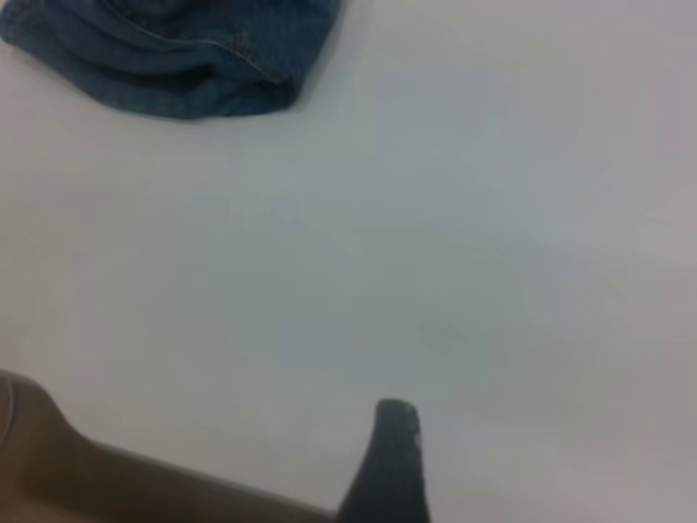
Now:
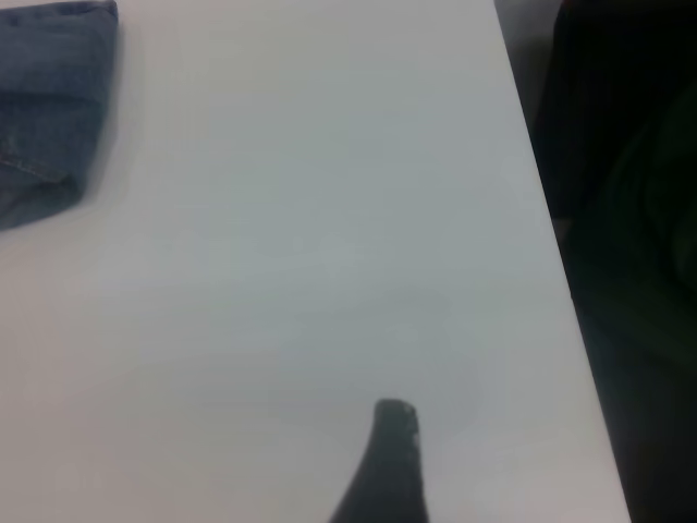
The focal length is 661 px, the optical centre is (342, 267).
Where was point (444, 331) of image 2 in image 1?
[620, 330]
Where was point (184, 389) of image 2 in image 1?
[347, 309]
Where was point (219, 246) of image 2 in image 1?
[409, 183]
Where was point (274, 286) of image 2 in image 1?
[455, 236]
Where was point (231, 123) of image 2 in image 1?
[450, 63]
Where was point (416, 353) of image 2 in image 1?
[584, 343]
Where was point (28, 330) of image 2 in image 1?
[221, 215]
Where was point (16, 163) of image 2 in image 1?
[246, 57]
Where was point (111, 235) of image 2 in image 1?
[312, 147]
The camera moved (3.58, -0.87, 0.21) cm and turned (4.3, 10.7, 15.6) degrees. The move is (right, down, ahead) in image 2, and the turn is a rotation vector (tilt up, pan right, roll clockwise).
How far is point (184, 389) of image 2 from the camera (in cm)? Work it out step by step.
In image 1: (347, 309)
Lens distortion: small
With the camera's turn undone = (347, 309) rotated by (-4.3, -10.7, -15.6) degrees = (242, 374)
Shift in x = 242 − 184 = 58 px
Pixels from centre = 242 − 342 = -100 px
Depth = (focal length × move right − pixels from centre × move ahead) ÷ shift = (661 × 3.58 − (-100) × 0.21) ÷ 58 = (2366.38 − (-21)) ÷ 58 = 2387.38 ÷ 58 = 41.2 cm
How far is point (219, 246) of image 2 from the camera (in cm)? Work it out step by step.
In image 1: (409, 183)
Lens distortion: small
With the camera's turn undone = (409, 183) rotated by (-4.3, -10.7, -15.6) degrees = (268, 234)
Shift in x = 268 − 219 = 49 px
Pixels from centre = 268 − 342 = -74 px
Depth = (focal length × move right − pixels from centre × move ahead) ÷ shift = (661 × 3.58 − (-74) × 0.21) ÷ 49 = (2366.38 − (-15.54)) ÷ 49 = 2381.92 ÷ 49 = 48.6 cm
